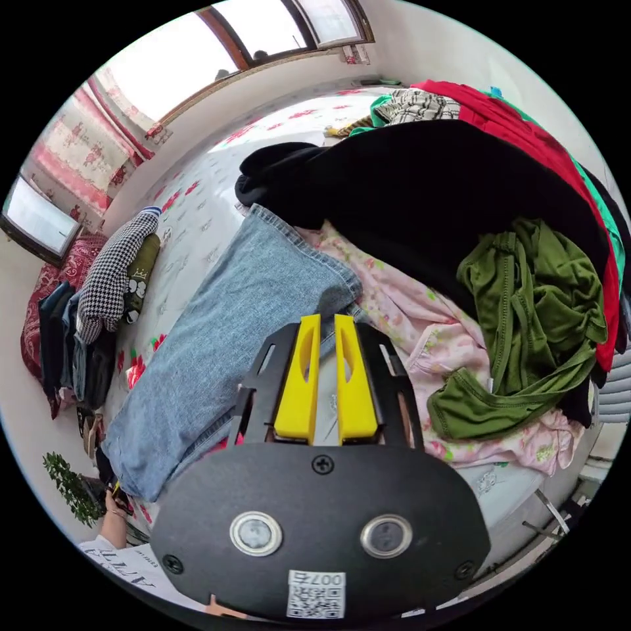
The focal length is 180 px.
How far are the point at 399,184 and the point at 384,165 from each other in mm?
27

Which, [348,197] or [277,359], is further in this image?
[348,197]

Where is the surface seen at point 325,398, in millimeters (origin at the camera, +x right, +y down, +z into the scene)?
(9, 85, 198)

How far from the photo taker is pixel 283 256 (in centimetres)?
24.9

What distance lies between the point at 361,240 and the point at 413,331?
0.125m

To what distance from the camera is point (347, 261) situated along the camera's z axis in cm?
22.3

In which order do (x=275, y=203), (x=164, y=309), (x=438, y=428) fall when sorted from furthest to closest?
(x=164, y=309) → (x=275, y=203) → (x=438, y=428)

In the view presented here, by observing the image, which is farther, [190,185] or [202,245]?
[190,185]

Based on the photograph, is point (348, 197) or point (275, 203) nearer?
point (348, 197)

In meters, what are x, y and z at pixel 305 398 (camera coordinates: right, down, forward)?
(-0.005, 0.030, 0.071)

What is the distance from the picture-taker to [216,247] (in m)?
0.326

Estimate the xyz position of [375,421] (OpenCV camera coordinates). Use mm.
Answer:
(22, 37, 61)

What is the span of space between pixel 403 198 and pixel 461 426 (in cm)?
25.2

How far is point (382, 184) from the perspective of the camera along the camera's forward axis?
0.559 ft

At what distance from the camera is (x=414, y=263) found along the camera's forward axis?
0.182 m

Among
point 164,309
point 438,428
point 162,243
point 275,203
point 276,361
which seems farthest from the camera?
point 162,243

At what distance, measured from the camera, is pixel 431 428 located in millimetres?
150

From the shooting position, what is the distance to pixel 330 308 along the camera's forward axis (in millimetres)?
215

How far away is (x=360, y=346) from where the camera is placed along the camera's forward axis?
94mm

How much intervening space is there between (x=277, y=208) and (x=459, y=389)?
1.116 feet

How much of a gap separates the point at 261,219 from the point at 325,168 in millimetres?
137

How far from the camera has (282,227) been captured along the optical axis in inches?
9.98

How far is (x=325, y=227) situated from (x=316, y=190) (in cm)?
5.3
